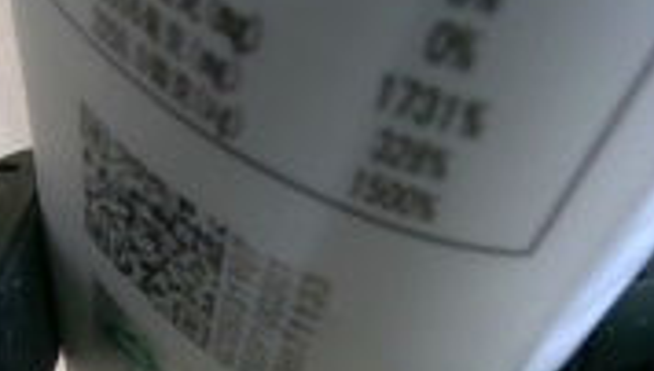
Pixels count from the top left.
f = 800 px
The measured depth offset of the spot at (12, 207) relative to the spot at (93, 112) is 2.2 centimeters.
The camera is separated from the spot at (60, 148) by 6.4 centimeters.
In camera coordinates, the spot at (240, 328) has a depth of 6.4 centimeters.
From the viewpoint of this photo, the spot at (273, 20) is 4.6 centimeters away.
